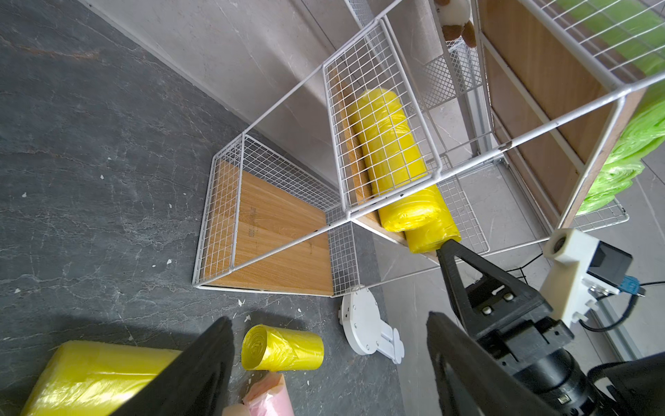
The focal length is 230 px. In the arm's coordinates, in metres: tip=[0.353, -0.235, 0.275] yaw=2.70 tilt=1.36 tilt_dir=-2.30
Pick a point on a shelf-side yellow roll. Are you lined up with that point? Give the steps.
Shelf-side yellow roll: pixel (426, 239)
Going straight down, the gripper lands at: (122, 379)
Gap right in the picture ~ 0.122 m
Gap up in the picture ~ 0.098 m
Picture right, in the arm's axes = (cos(yaw), sin(yaw)) = (cos(2.70), sin(2.70)) = (-0.904, 0.427)
Picture up, in the arm's axes = (-sin(yaw), cos(yaw)) = (-0.427, -0.904)
Move = gap right * picture right + gap up * picture up = 0.122 * (-0.904, 0.427) + 0.098 * (-0.427, -0.904) = (-0.152, -0.036) m
Goal = tip + move = (0.353, -0.235) + (-0.152, -0.036) = (0.201, -0.271) m
Length of the move = sqrt((-0.152)**2 + (-0.036)**2) = 0.156 m
Lined up (within 0.02 m)? 0.156 >= 0.02, so no
